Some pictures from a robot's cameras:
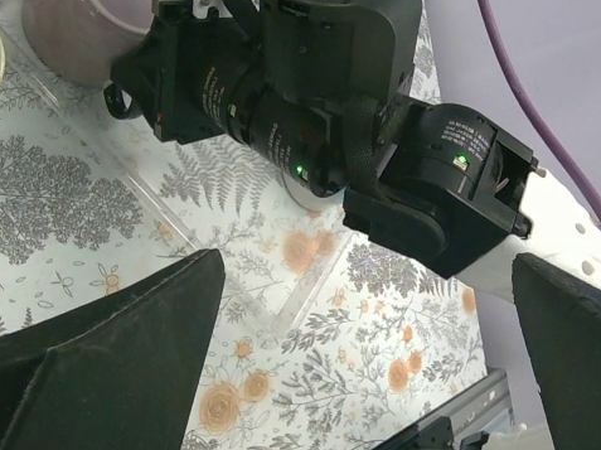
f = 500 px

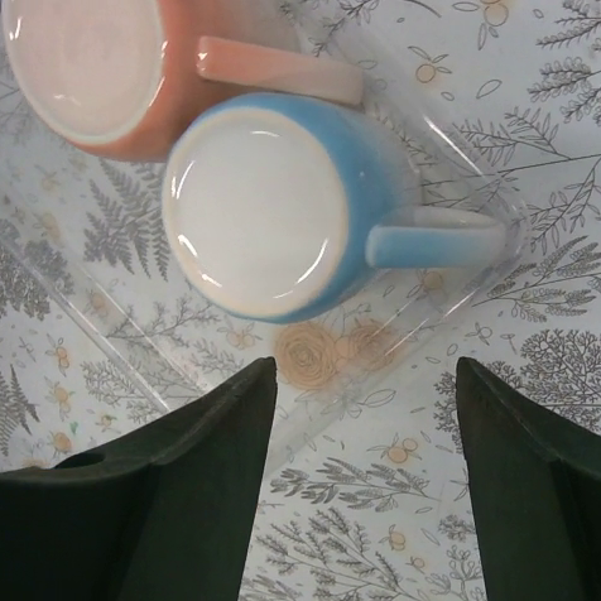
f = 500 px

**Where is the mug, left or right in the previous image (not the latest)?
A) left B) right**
A)

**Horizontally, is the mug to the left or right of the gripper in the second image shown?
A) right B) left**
B)

